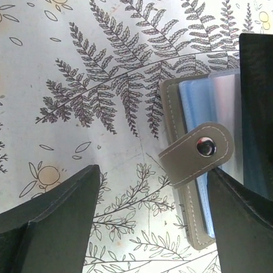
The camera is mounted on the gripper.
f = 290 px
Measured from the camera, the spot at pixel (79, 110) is 0.151 metres away.
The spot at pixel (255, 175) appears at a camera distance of 0.132 metres.
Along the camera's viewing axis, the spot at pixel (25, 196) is 0.142 metres out.
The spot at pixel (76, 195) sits 0.113 metres from the camera.
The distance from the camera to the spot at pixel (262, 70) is 0.124 metres.
